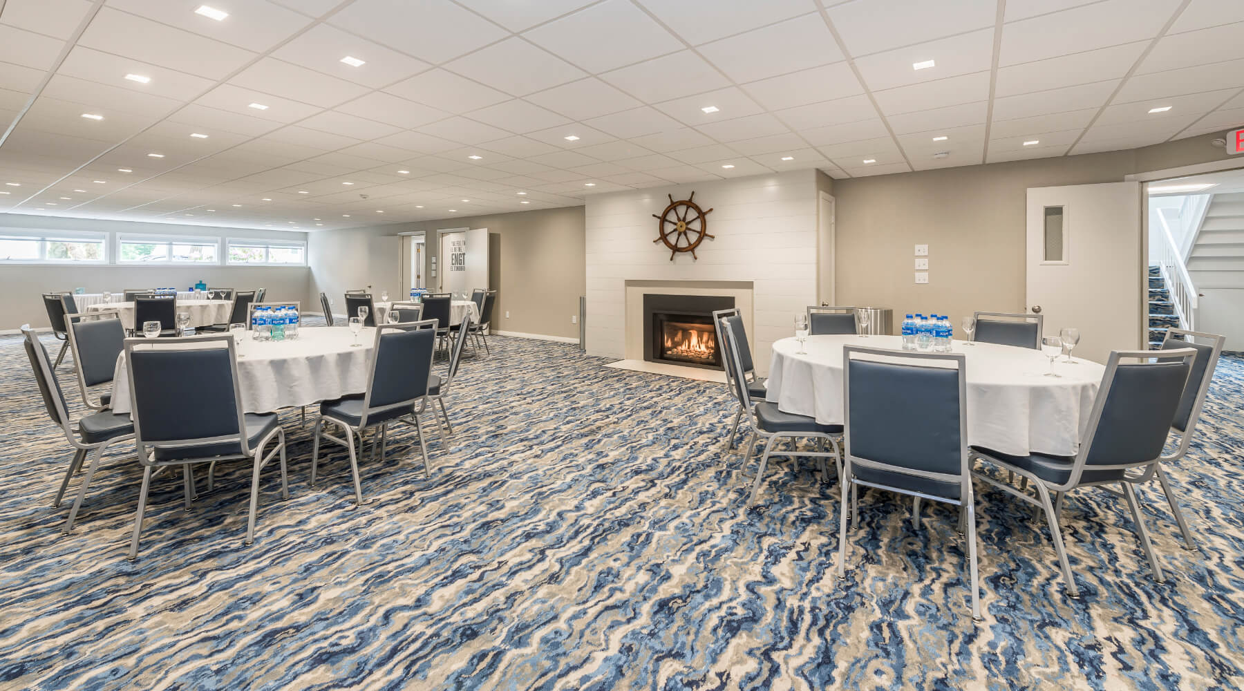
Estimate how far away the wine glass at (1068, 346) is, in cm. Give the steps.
Opposite edges: (1071, 327), (1066, 361)
Physical size ~ 17.1 cm
Size in the image = sqrt((1071 - 1066)**2 + (361 - 327)**2) = 34 px
Focal length ~ 530 px
Distance from the camera = focal length * physical size / size in the image = 530 * 17.1 / 34 = 266.6 cm
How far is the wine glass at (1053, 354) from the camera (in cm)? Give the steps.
Opposite edges: (1052, 336), (1051, 376)
Physical size ~ 20.4 cm
Size in the image = sqrt((1052 - 1051)**2 + (376 - 336)**2) = 40 px
Distance from the camera = focal length * physical size / size in the image = 530 * 20.4 / 40 = 270.3 cm
